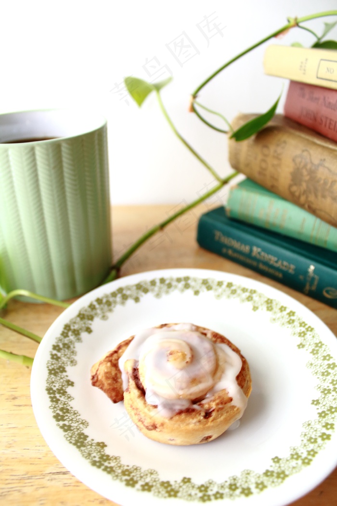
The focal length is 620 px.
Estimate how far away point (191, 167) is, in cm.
62.5
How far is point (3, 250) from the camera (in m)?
0.442
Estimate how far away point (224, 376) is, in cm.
36.1
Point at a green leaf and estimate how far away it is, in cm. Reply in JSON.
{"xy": [254, 124], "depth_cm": 48.0}
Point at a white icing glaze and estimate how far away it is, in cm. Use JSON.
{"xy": [182, 367], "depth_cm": 35.5}
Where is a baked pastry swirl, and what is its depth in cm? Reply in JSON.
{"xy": [177, 382], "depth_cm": 35.0}
